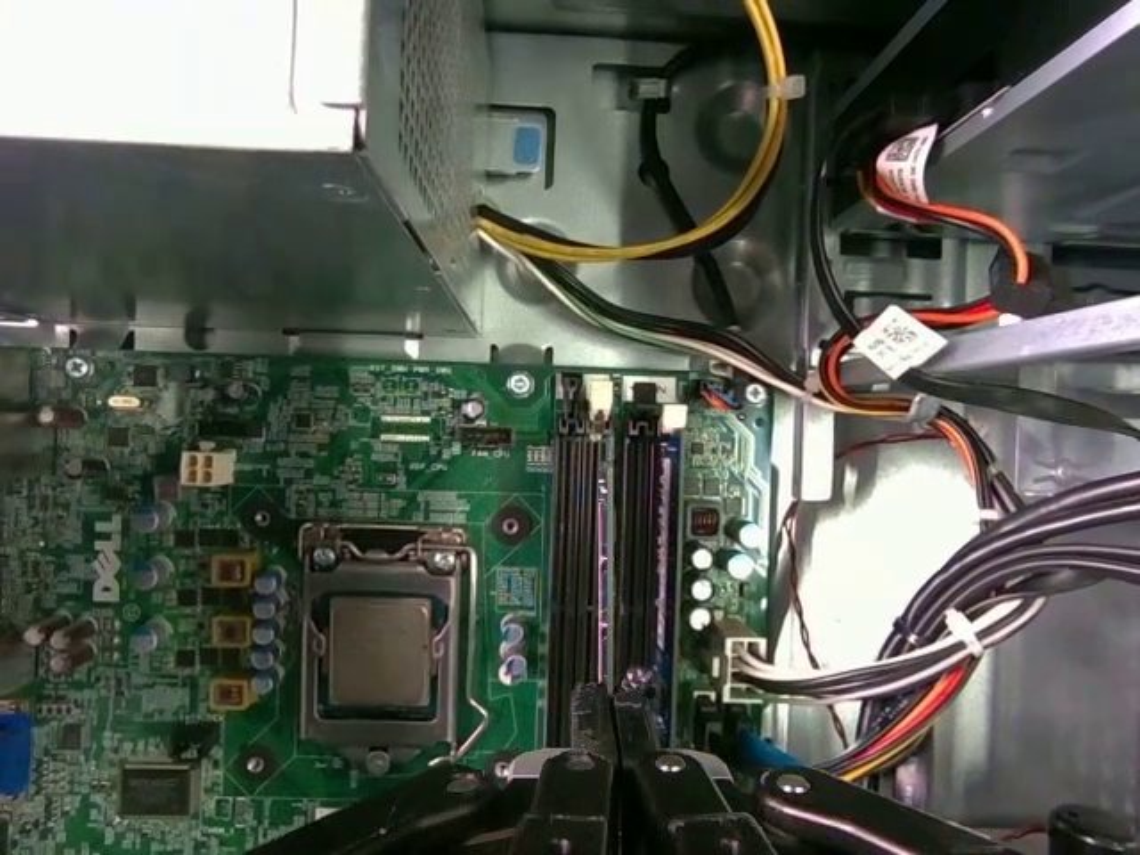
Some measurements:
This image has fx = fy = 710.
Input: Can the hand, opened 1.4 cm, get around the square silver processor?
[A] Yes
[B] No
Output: B
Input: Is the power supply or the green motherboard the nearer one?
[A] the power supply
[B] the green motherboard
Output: A
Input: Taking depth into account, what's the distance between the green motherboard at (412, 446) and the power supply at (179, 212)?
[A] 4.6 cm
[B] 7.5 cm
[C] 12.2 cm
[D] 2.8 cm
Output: C
